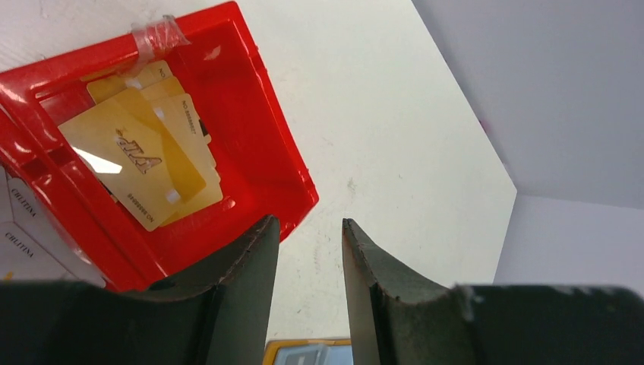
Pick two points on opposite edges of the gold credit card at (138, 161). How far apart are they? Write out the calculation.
True size ≈ 8.5 cm
Edges: (95, 105), (176, 210)
Apparent size = √((176 - 95)² + (210 - 105)²) = 133 px
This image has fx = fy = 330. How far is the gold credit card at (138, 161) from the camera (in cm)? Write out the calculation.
Distance from the camera = focal length × true size / apparent size = 330 × 8.5 / 133 = 21.1 cm
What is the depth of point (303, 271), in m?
0.35
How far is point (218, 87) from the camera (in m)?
0.23
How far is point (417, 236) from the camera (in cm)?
51.6
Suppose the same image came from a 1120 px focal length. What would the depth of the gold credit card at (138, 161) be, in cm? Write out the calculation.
Distance from the camera = focal length × true size / apparent size = 1120 × 8.5 / 133 = 71.6 cm
